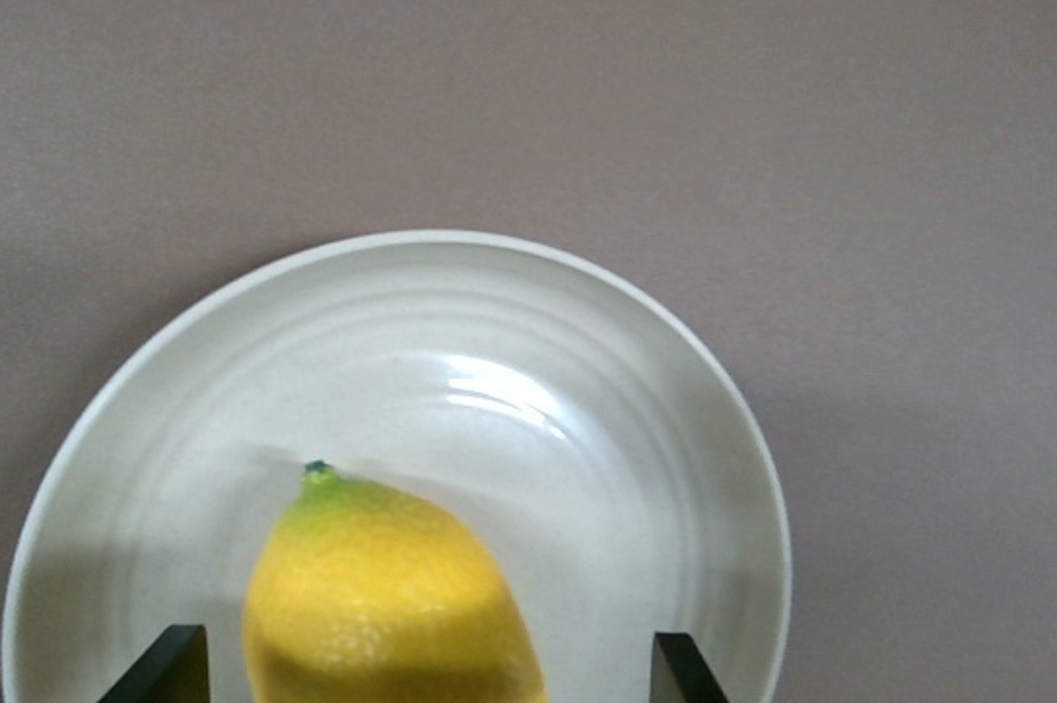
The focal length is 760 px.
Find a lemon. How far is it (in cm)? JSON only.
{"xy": [393, 674], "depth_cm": 14.2}
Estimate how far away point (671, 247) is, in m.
0.22
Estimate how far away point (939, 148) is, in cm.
24.0
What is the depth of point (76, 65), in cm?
17.6
